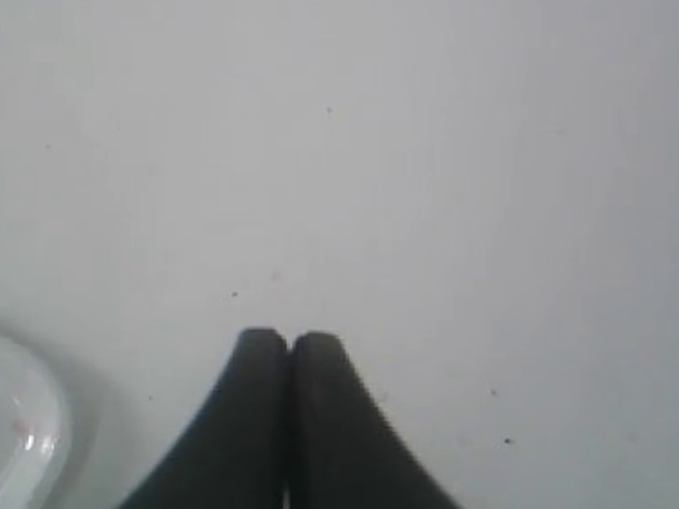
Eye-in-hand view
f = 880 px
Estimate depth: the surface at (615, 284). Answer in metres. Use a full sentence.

From the lens, the surface at (615, 284) is about 0.411 m away.

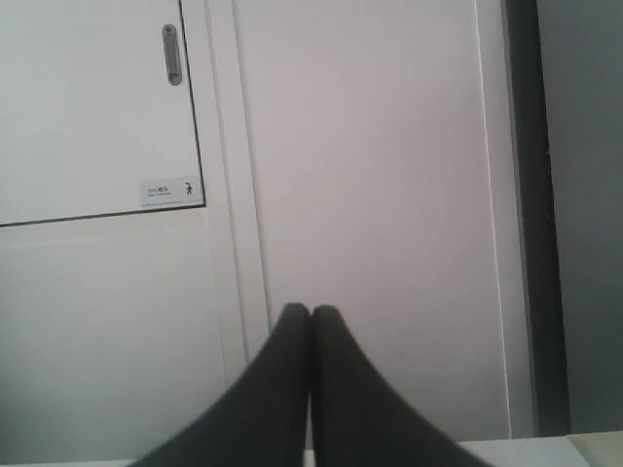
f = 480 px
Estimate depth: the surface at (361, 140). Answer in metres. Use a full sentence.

From the lens, the surface at (361, 140) is about 1.046 m away.

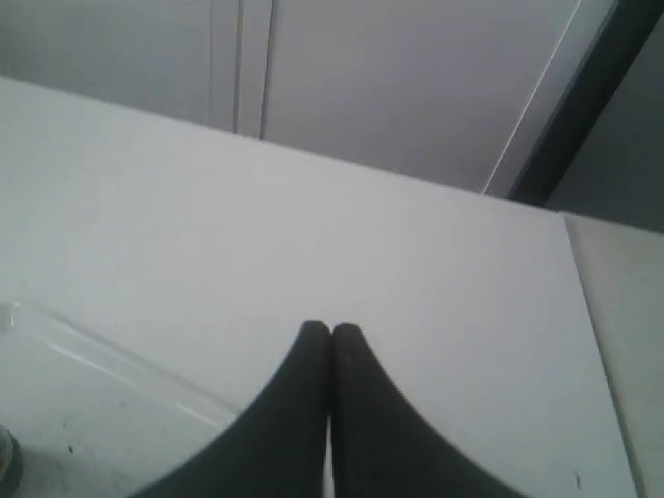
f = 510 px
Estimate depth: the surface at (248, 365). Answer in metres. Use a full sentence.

From the lens, the surface at (248, 365) is about 0.458 m away.

